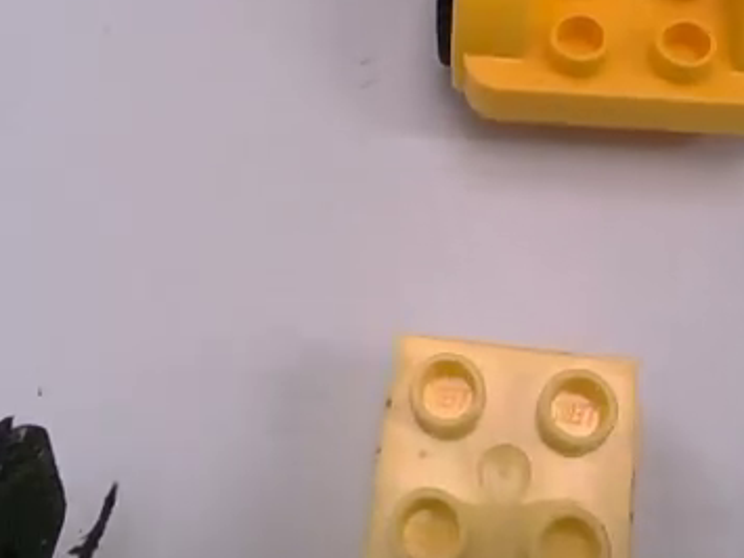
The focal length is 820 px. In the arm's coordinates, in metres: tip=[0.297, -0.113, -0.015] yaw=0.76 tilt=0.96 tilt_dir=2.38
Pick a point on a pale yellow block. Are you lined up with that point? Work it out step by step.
Pale yellow block: at (497, 506)
Going straight down, the gripper lands at: (460, 480)
Gap right in the picture ~ 0.005 m
Gap up in the picture ~ -0.003 m
Picture right, in the arm's axes = (cos(yaw), sin(yaw)) = (cos(0.76), sin(0.76)) = (0.725, 0.689)
Picture up, in the arm's axes = (-sin(yaw), cos(yaw)) = (-0.689, 0.725)
Move = gap right * picture right + gap up * picture up = 0.005 * (0.725, 0.689) + (-0.003) * (-0.689, 0.725) = (0.006, 0.001) m
Target = tip + move = (0.297, -0.113) + (0.006, 0.001) = (0.303, -0.112) m
Distance to move = sqrt(0.006**2 + 0.001**2) = 0.006 m
Lined up (within 0.02 m)? 0.006 < 0.02, so yes
